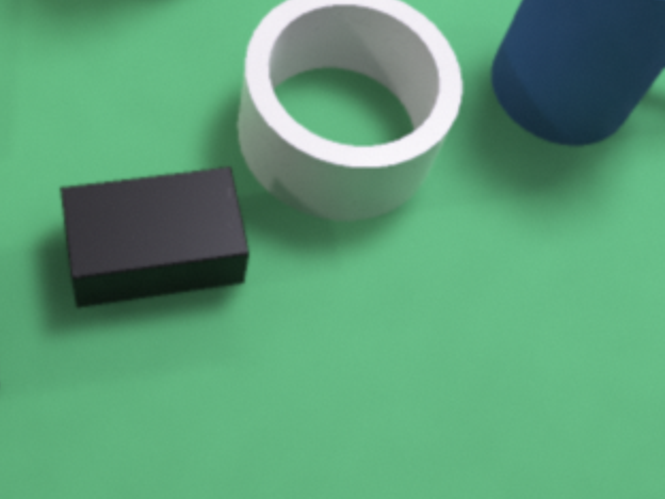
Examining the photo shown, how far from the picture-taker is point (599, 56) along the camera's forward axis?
436 mm

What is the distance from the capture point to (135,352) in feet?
1.367

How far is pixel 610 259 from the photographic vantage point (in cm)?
47.2

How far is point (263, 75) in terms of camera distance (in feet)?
1.408
